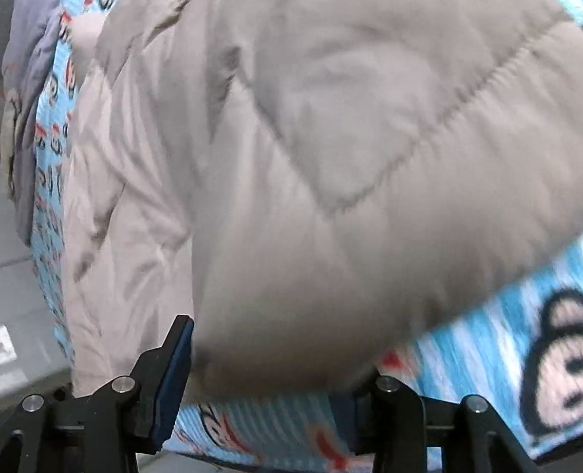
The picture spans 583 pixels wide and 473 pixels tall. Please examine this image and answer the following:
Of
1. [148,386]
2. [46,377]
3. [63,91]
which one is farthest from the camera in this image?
[46,377]

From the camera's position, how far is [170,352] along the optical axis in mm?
87

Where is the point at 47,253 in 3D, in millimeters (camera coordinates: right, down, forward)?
(-677, 45, 689)

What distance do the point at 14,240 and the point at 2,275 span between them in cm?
27.0

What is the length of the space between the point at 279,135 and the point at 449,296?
7.7 centimetres

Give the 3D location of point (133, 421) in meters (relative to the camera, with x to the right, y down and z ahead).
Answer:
(-0.035, 0.043, 0.057)

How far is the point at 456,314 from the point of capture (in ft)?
0.273

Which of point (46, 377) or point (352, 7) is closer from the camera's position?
point (352, 7)

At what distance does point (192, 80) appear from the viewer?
135 millimetres

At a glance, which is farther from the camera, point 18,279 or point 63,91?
point 18,279

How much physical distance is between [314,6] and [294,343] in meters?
0.118

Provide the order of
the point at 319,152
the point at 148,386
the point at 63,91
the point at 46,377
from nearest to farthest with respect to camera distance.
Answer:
the point at 148,386
the point at 319,152
the point at 63,91
the point at 46,377

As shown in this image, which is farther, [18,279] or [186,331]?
[18,279]

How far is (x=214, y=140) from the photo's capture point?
130mm

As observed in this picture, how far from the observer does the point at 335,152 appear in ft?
0.310

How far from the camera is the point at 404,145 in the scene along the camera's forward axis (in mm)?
83

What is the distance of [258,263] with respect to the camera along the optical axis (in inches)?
4.18

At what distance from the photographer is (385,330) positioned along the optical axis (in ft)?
0.286

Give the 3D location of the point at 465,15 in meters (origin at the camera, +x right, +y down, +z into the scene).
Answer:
(0.054, -0.064, 0.065)

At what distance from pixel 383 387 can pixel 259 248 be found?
0.197 feet

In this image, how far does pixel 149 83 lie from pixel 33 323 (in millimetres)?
2081

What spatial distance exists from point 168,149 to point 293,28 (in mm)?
98

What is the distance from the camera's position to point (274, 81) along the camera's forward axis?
0.355ft
